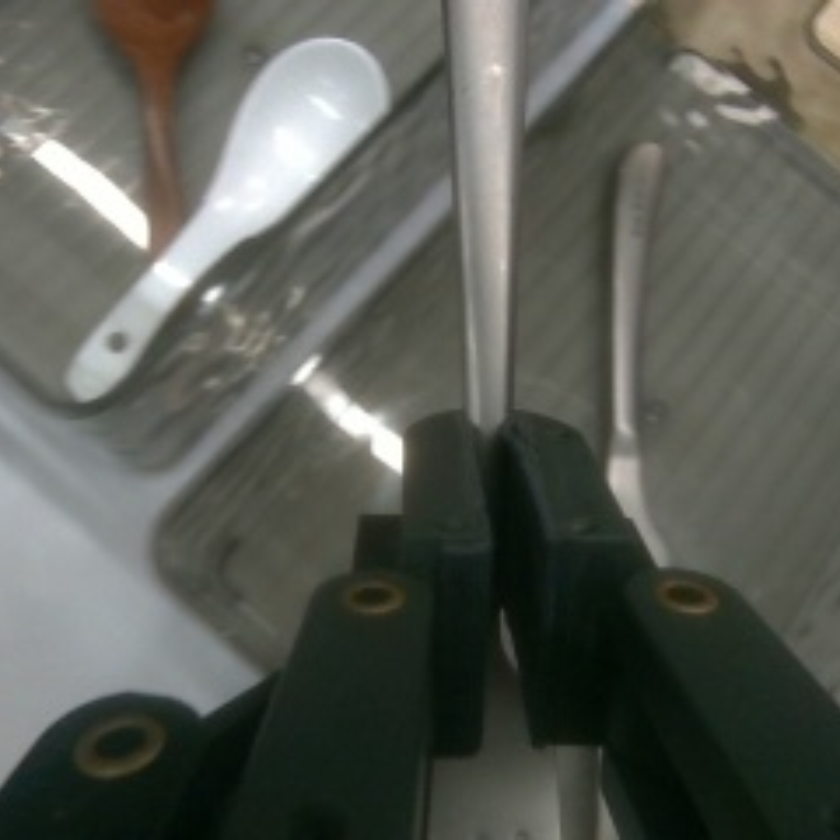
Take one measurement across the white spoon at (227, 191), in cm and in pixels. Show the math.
Real size ≈ 12.4 cm
Edges: (81, 345), (361, 51)
Size in pixels = √((361 - 81)² + (345 - 51)²) = 406 px
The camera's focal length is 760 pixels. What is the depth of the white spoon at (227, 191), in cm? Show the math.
Depth = focal length · real size / size in pixels = 760 · 12.4 / 406 = 23.2 cm
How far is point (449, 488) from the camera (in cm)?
8.2
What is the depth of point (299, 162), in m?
0.233
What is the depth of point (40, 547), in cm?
21.4
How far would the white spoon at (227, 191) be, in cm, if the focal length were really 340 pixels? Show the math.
Depth = focal length · real size / size in pixels = 340 · 12.4 / 406 = 10.4 cm
